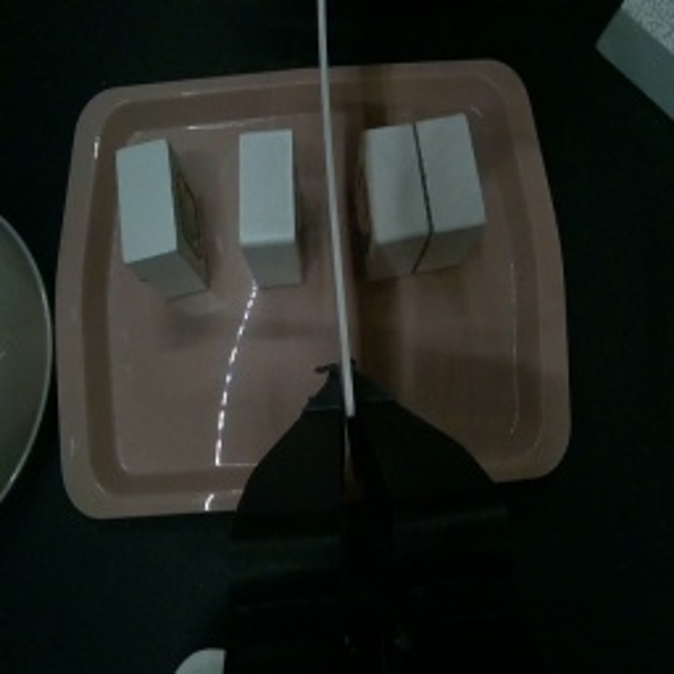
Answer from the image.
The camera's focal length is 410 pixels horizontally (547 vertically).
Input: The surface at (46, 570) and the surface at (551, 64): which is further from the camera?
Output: The surface at (551, 64)
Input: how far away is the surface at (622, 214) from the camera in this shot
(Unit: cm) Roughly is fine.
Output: ~20 cm
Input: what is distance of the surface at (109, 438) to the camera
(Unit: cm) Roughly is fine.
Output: ~18 cm
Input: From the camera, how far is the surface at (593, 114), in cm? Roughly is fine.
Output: ~20 cm
